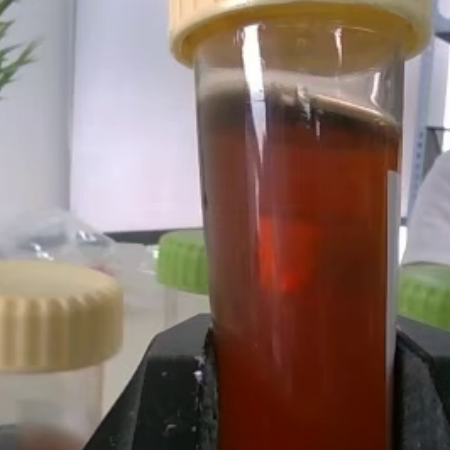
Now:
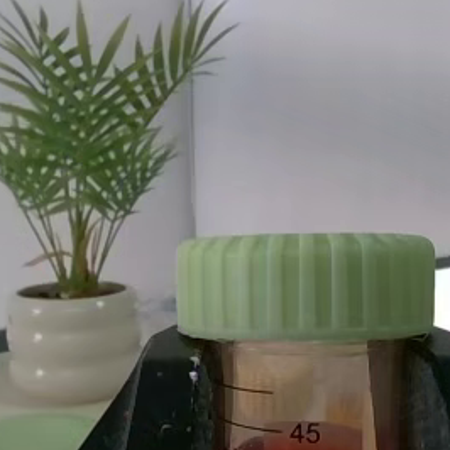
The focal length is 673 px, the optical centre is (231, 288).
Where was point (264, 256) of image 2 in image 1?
moved
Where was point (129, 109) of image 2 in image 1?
out of view
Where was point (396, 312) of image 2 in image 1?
moved
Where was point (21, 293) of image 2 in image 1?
out of view
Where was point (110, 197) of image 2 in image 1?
out of view
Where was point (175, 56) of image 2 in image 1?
out of view
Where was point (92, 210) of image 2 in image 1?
out of view
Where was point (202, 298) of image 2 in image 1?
moved
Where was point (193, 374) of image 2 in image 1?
on the gripper
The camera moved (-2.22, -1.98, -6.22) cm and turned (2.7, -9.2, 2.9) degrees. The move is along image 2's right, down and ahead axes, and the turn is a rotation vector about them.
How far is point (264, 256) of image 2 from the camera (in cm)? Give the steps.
Same point in image 1: it moved, so can't triangulate
Depth by eye ≈ 7.4 cm
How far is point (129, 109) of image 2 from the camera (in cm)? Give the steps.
Same point in image 1: out of view, so can't triangulate
Depth by eye ≈ 46.7 cm
